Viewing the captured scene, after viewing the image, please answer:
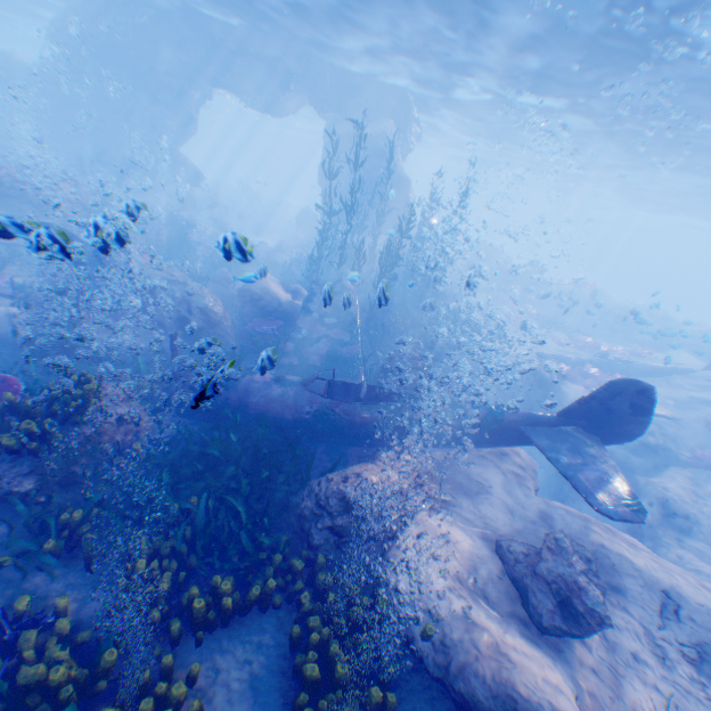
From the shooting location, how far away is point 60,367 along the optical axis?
986cm

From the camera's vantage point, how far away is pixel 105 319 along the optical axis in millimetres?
11202

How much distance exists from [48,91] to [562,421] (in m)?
35.7

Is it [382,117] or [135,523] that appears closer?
[135,523]

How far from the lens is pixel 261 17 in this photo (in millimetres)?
19539

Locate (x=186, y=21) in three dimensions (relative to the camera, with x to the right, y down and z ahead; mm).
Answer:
(-9976, -19728, 21775)

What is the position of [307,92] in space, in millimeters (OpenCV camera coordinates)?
(-3224, -17557, 24566)

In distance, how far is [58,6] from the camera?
90.2ft

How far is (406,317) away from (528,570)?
40.1ft

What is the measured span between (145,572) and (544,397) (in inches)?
654

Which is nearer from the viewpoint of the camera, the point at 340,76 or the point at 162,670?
the point at 162,670

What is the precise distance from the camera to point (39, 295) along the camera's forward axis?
13027mm

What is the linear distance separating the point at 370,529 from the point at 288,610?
1678 mm

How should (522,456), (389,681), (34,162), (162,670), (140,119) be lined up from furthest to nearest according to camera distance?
(140,119) > (34,162) > (522,456) > (389,681) > (162,670)

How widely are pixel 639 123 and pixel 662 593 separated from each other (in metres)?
24.1

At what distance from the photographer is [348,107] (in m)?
25.0

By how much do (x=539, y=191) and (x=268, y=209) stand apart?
4368cm

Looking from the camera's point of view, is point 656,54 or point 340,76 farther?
point 340,76

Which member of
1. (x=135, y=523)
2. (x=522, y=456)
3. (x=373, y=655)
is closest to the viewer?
(x=373, y=655)

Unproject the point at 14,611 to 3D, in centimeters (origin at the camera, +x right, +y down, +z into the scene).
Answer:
(-423, 318, 454)

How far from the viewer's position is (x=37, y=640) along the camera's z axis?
4154 millimetres

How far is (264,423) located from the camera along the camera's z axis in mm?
7251

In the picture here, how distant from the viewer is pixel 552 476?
16791 mm
